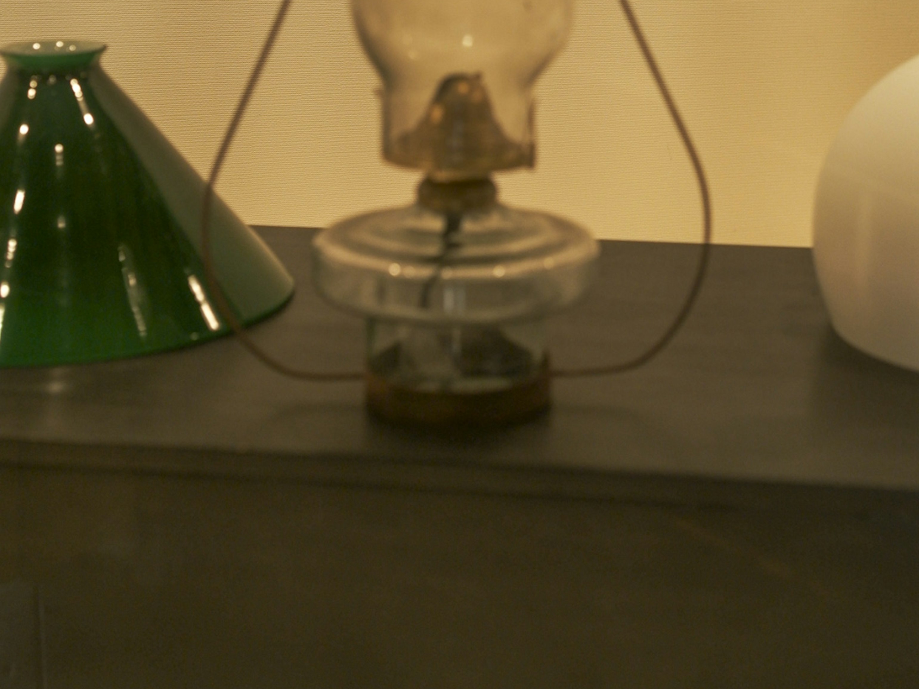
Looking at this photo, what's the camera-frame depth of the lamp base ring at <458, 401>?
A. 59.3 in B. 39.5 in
B.
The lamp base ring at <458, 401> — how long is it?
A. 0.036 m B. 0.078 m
B.
